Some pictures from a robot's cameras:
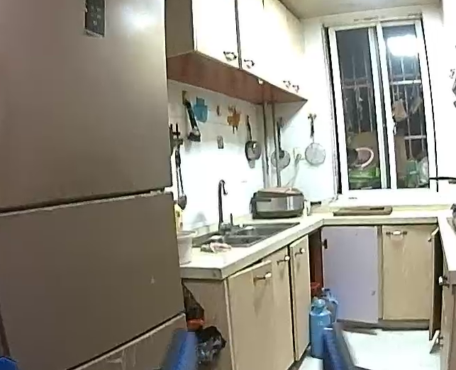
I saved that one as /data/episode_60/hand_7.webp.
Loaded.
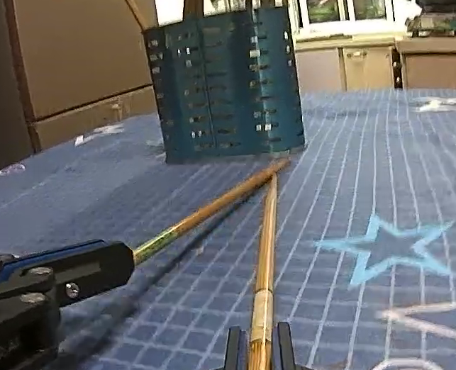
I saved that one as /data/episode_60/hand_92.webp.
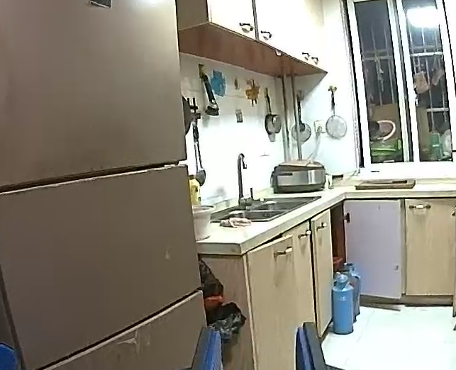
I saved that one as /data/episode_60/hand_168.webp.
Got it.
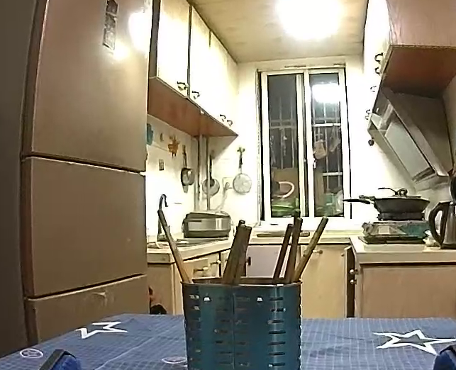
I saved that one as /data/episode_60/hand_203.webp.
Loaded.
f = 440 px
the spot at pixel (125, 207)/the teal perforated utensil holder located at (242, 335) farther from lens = spot at pixel (125, 207)
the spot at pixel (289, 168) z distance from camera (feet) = 12.4
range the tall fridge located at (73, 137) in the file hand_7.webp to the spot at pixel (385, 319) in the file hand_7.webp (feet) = 8.1
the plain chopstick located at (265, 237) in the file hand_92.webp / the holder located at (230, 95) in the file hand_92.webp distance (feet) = 0.7
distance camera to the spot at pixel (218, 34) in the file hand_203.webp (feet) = 10.5
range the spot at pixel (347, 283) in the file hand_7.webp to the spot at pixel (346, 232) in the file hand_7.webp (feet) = 1.1
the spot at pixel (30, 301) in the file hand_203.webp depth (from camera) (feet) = 3.2
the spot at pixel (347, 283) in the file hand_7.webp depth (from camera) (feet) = 9.1
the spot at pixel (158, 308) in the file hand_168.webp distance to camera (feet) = 3.3
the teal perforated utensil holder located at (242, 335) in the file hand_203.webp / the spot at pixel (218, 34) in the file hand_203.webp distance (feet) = 9.9
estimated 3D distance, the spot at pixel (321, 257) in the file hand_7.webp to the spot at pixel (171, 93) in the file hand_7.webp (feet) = 4.7
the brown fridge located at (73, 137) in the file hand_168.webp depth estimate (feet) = 2.7
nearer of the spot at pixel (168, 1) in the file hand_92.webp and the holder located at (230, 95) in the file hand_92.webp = holder located at (230, 95) in the file hand_92.webp
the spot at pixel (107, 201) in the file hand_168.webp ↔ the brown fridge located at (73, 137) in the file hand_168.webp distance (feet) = 0.5
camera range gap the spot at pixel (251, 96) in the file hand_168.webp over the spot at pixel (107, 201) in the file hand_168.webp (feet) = 6.4
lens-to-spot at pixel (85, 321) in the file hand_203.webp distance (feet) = 3.6
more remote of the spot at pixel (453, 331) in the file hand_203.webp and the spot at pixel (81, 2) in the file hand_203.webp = spot at pixel (81, 2) in the file hand_203.webp
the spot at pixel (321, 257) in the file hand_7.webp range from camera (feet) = 9.3
